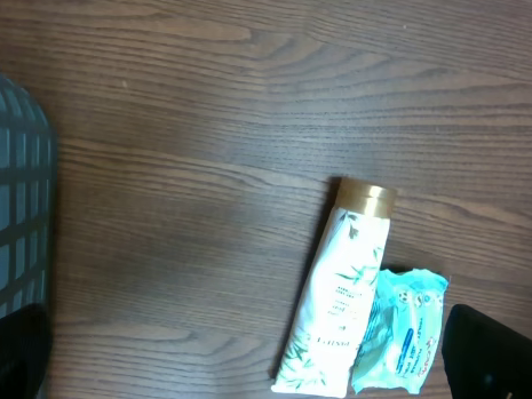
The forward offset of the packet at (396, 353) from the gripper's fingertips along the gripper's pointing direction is 16.3 cm.
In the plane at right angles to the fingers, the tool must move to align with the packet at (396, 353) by 13.8 cm right and 20.1 cm down.
